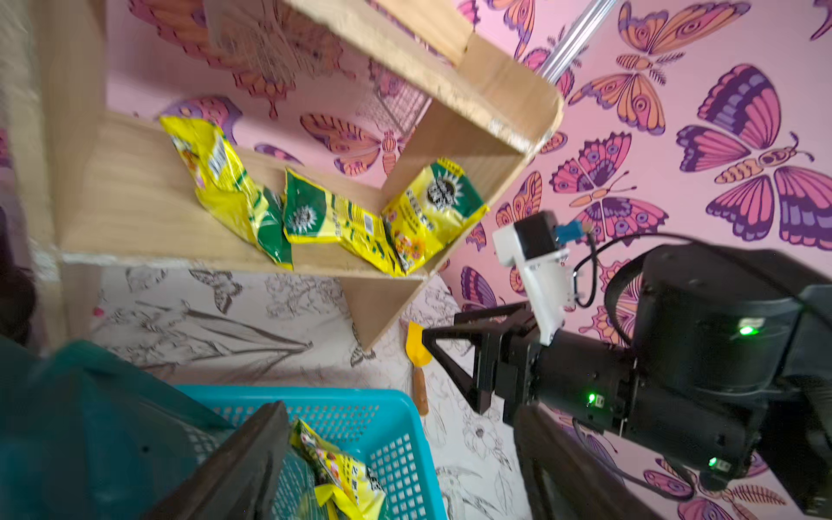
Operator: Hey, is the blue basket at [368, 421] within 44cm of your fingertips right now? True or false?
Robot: true
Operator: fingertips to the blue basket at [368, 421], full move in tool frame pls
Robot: 4.5cm left, 27.0cm down and 19.0cm forward
